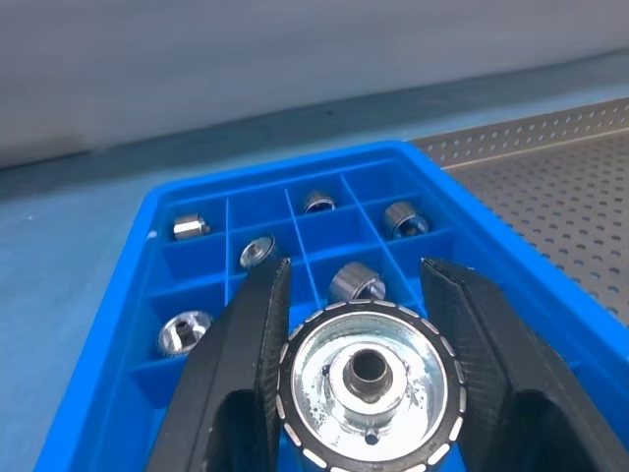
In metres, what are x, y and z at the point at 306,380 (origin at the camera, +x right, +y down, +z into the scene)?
(-0.002, 0.029, 0.077)

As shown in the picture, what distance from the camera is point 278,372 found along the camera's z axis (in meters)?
0.08

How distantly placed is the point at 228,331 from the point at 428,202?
25.1 cm

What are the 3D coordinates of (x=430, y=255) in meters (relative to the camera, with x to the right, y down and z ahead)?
(0.080, 0.012, 0.265)

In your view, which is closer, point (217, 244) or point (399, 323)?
point (399, 323)

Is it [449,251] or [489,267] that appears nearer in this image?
[489,267]

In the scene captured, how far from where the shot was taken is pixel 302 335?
0.08 metres

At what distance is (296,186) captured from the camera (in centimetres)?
34.1

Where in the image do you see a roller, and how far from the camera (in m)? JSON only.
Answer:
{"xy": [364, 380], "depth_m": 0.070}

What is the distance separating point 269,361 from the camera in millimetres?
71

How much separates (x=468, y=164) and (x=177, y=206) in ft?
1.02

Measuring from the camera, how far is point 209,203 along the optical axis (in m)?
0.34

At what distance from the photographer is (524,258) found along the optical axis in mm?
206

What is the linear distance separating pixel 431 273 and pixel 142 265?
0.20 metres

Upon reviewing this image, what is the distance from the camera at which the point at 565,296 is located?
0.18 meters

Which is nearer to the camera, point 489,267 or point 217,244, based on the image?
point 489,267

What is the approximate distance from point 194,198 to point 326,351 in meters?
0.28

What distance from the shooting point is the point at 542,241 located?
0.997ft
